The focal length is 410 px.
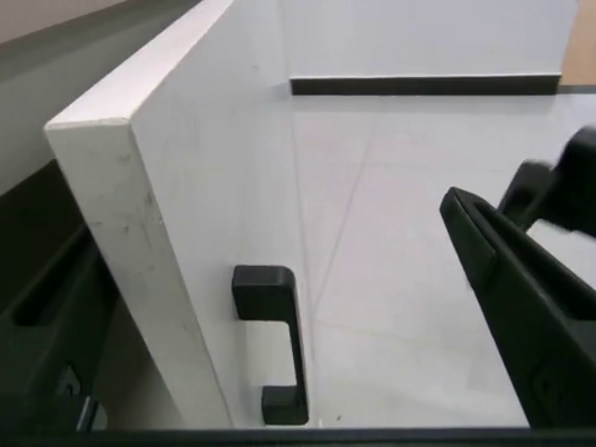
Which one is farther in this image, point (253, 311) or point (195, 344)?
point (253, 311)

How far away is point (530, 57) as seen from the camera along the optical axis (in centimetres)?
141.6

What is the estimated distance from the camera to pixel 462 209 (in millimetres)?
123

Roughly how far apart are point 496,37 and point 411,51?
10.43 inches

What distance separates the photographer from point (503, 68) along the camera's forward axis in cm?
144.3

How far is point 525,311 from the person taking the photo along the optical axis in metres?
0.093

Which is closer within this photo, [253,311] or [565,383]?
[565,383]

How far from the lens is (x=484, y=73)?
4.791ft

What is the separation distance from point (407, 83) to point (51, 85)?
57.91 inches

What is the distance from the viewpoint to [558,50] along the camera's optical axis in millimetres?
1396

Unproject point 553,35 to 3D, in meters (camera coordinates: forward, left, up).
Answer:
(1.374, -0.816, 0.605)

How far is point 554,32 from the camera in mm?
1369

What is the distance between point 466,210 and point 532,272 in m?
0.027

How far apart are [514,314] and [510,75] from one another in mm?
1604

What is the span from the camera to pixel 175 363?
4.12 inches

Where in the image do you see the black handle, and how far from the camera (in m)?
(267, 294), 0.135 m

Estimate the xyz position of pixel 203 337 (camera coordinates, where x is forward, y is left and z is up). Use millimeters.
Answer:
(99, 24, -28)
